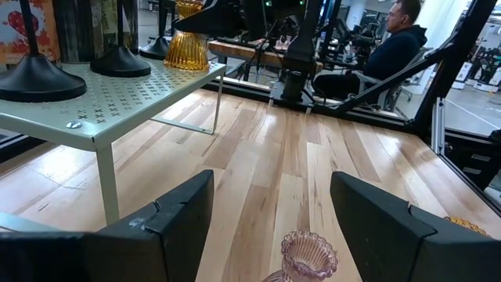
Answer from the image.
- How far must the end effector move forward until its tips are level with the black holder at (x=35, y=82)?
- 13.0 cm.
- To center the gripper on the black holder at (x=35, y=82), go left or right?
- Left.
